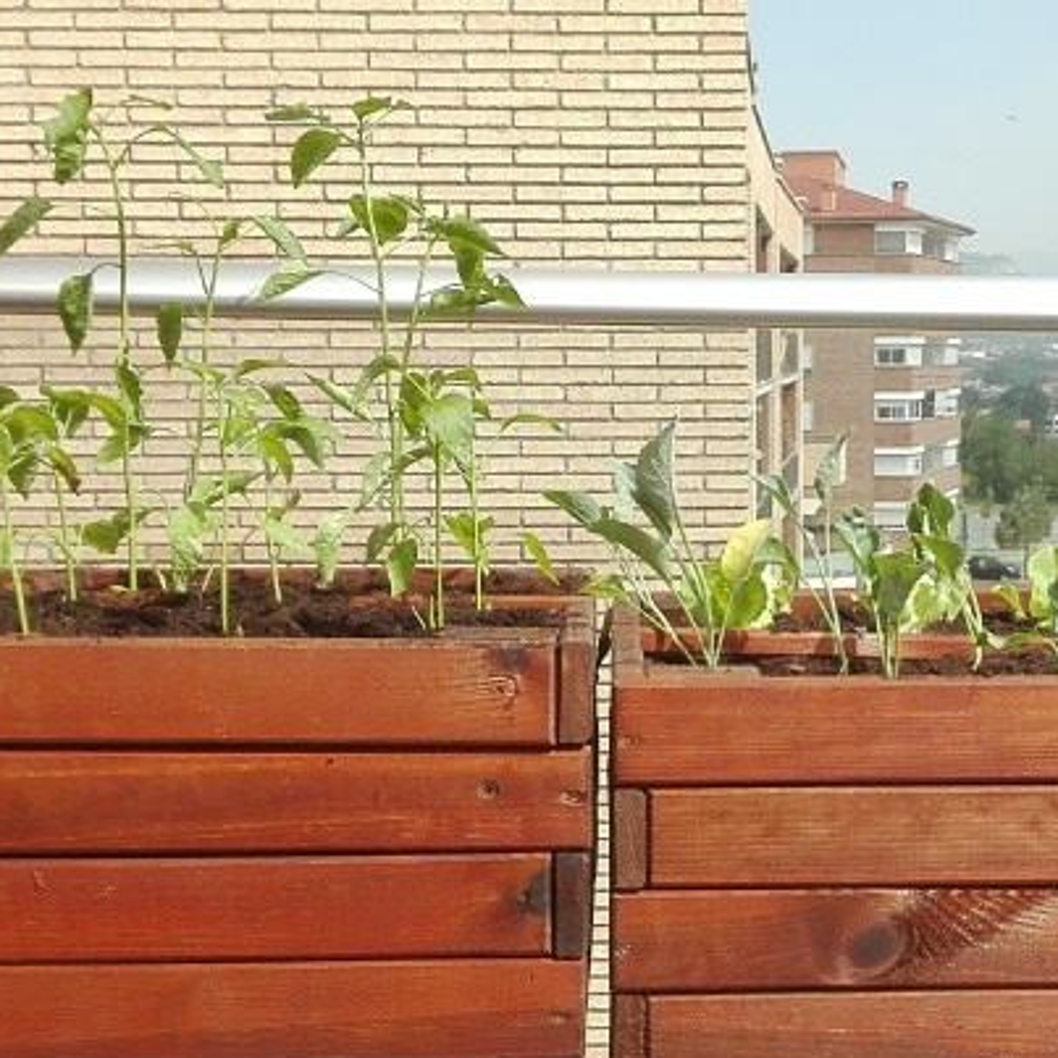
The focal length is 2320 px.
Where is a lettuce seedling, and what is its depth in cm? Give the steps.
Location: (678, 563)
Edges: (547, 492), (757, 628)
Size in pixels = sqrt((757 - 547)^2 + (628 - 492)^2) = 250 px
Real size ≈ 17.8 cm
Depth = focal length * real size / size in pixels = 2320 * 17.8 / 250 = 165.2 cm
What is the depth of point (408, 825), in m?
1.41
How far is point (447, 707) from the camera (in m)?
1.40
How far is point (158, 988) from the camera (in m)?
1.43
